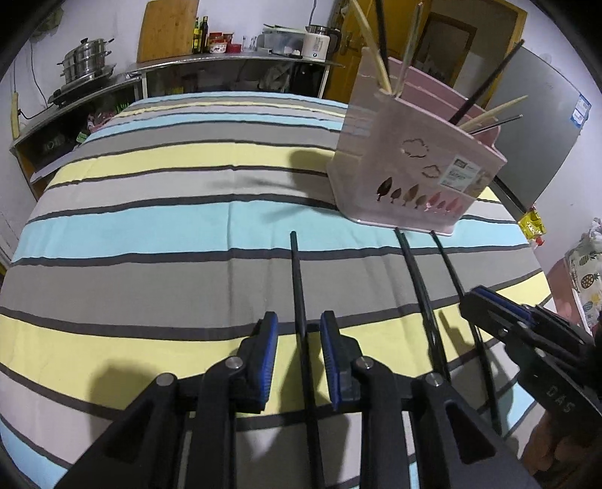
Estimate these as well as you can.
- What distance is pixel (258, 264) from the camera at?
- 149 mm.
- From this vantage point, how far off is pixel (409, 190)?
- 172 mm.
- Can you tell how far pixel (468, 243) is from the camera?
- 215 mm.
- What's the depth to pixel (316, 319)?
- 136 mm.
